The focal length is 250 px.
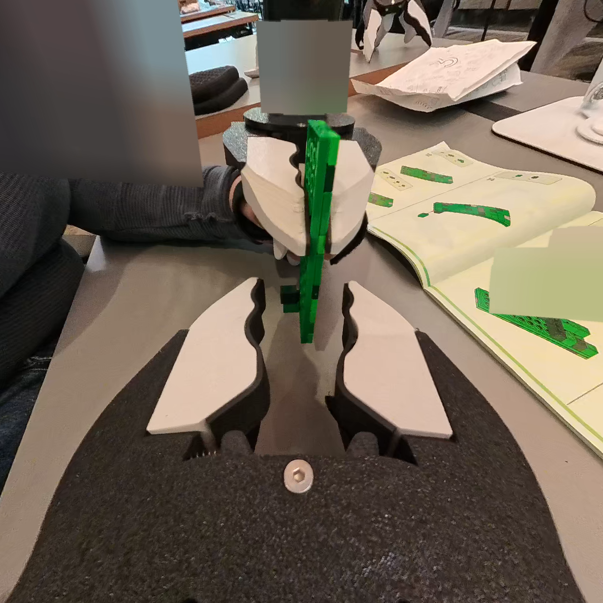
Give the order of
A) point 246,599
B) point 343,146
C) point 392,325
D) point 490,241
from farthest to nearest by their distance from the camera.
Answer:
point 490,241, point 343,146, point 392,325, point 246,599

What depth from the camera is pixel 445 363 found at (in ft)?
0.26

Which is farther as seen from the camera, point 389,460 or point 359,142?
point 359,142

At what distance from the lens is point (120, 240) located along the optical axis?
305 mm

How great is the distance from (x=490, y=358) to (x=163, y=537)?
0.19 m

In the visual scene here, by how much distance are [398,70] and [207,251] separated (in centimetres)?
50.6

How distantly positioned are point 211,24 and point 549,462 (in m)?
3.02

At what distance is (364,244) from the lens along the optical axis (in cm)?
24.3

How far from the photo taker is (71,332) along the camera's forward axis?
226 millimetres

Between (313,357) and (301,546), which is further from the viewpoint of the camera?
(313,357)

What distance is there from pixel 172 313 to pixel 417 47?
0.78 meters

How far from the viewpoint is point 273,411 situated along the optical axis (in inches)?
6.29

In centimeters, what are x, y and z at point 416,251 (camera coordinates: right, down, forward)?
(9.3, -4.1, 20.5)

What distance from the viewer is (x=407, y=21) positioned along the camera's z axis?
1.790 feet

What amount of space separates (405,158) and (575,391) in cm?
30.5

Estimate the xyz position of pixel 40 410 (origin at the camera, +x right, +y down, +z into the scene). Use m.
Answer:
(-0.189, 0.079, 0.184)

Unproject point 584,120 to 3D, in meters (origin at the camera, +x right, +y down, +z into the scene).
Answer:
(0.353, -0.226, 0.315)

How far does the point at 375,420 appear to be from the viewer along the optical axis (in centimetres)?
6.4

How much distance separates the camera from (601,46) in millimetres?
2401

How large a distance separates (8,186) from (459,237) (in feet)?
1.19

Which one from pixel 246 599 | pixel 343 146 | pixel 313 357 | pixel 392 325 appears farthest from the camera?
pixel 313 357

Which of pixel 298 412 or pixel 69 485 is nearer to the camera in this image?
pixel 69 485

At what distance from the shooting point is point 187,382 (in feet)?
0.24
